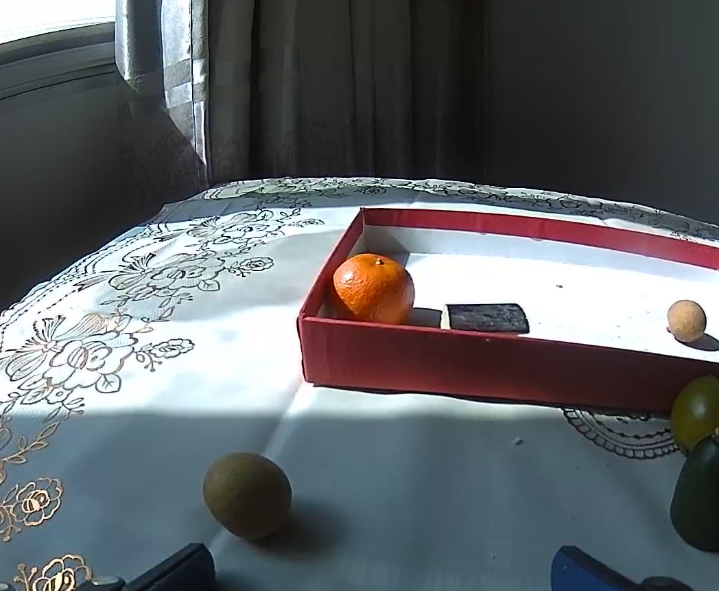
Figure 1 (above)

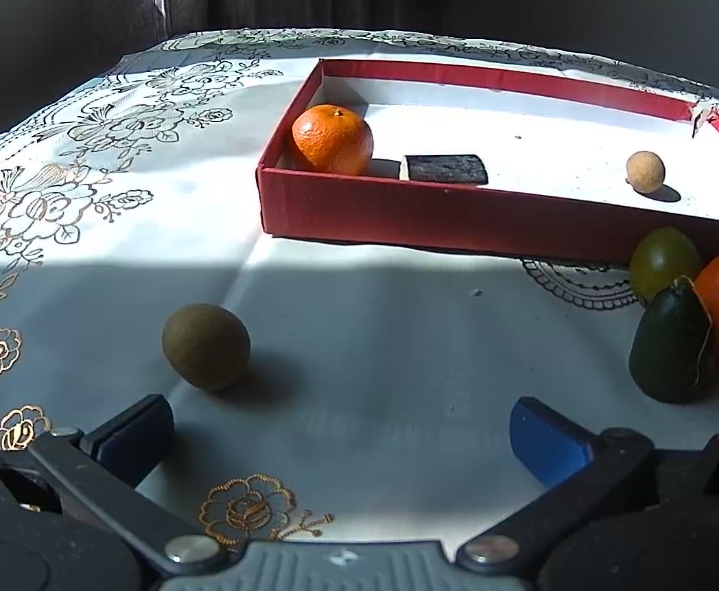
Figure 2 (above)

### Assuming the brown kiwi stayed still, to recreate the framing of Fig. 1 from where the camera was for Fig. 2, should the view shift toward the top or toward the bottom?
toward the top

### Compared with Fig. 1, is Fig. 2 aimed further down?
yes

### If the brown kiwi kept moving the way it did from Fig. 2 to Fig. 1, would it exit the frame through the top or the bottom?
the bottom

